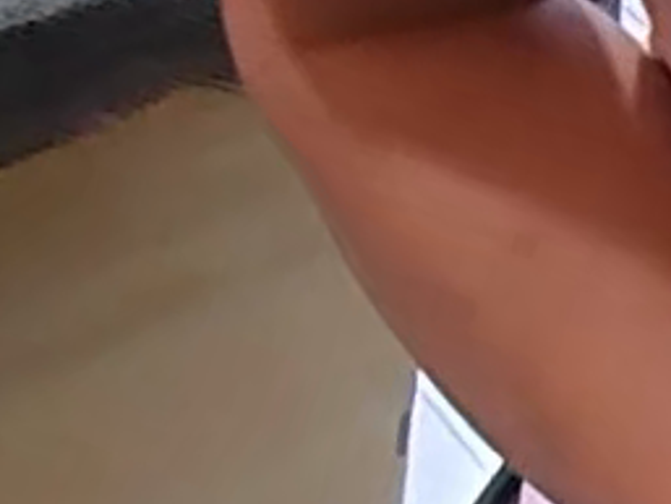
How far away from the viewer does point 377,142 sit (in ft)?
1.194

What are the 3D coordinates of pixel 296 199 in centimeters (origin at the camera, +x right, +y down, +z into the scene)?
(-3.0, -4.0, 125.1)

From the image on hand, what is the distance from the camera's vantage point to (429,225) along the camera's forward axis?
1.178 ft

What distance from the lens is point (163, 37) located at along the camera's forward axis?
0.765m

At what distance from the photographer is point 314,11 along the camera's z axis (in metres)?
0.370

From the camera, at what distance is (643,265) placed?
0.347m

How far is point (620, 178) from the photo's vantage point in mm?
355

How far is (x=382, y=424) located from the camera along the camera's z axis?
1.406m

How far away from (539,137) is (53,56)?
1.435ft

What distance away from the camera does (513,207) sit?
355mm

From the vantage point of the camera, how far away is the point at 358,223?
14.61 inches

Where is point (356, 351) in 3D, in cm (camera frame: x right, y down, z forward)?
(1.7, 8.3, 135.4)

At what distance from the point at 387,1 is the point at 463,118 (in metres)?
0.034

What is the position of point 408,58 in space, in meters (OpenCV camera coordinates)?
(0.016, -0.044, 0.366)
